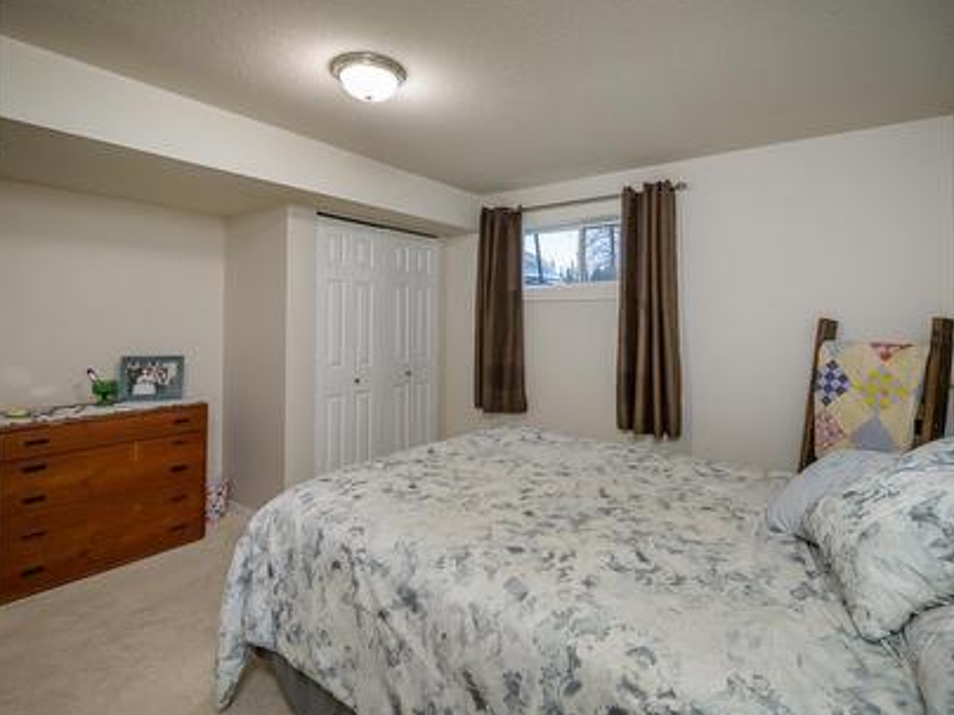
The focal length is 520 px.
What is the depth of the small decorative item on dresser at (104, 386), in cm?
289.1
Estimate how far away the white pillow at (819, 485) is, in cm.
148.6
